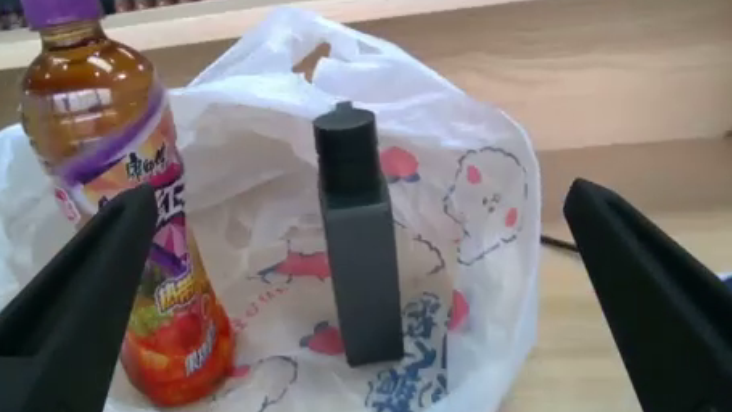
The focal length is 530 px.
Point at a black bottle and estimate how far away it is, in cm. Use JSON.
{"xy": [354, 190], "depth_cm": 25.8}
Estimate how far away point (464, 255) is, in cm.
28.8
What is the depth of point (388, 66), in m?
0.304
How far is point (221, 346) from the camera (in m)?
0.289
